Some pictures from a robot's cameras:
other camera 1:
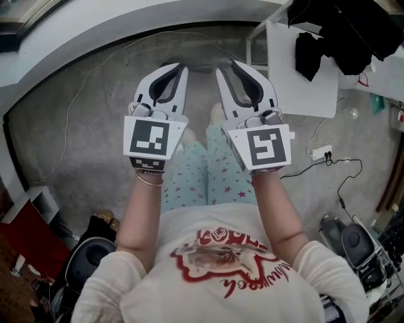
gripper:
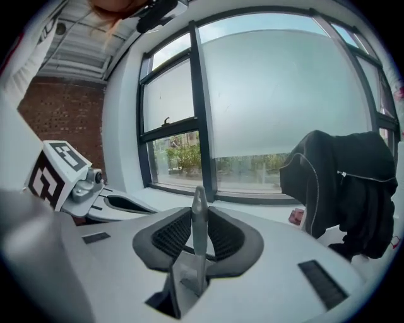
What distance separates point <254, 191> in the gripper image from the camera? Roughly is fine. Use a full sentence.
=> Point <254, 191> in the gripper image sits 27 inches from the camera.
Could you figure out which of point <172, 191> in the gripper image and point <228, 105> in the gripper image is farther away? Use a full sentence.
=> Of the two, point <172, 191> in the gripper image and point <228, 105> in the gripper image, the farther is point <172, 191> in the gripper image.
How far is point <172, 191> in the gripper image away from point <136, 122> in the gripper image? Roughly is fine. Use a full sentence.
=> As the crow flies, point <172, 191> in the gripper image to point <136, 122> in the gripper image is 39 inches.
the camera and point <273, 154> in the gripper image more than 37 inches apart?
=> Nope
